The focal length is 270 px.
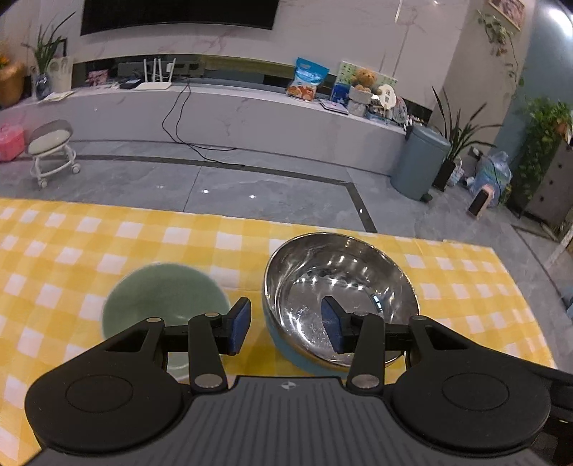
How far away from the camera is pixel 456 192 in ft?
5.682

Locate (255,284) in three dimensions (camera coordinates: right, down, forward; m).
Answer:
(-0.032, 0.045, 0.267)

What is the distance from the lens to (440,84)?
4.499 feet

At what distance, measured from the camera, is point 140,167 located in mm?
1094

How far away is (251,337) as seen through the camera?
22.2 centimetres

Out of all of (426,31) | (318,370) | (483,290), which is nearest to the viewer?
(318,370)

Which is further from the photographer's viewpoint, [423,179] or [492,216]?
[492,216]

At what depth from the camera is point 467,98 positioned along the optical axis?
1.412m

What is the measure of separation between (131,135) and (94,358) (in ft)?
5.167

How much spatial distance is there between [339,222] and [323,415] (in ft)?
3.484

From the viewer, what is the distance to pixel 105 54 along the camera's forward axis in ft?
3.504

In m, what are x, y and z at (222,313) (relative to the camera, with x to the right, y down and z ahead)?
(-0.046, 0.053, 0.183)

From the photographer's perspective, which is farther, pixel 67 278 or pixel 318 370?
pixel 67 278

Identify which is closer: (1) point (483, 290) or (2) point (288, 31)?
(1) point (483, 290)

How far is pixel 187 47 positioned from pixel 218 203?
1.023 meters

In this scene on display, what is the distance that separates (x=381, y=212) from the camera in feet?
4.003

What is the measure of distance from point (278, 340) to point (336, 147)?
1.425 meters

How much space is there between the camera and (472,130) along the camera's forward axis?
1.375 metres

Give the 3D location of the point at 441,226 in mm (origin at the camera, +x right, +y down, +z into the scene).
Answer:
(834, -74, 1278)

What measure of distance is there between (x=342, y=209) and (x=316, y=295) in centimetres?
99.2

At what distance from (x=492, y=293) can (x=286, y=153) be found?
1.288 meters

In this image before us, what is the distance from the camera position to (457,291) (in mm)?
323

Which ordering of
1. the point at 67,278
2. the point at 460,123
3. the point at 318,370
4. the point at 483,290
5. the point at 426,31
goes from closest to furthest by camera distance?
the point at 318,370 < the point at 67,278 < the point at 483,290 < the point at 426,31 < the point at 460,123
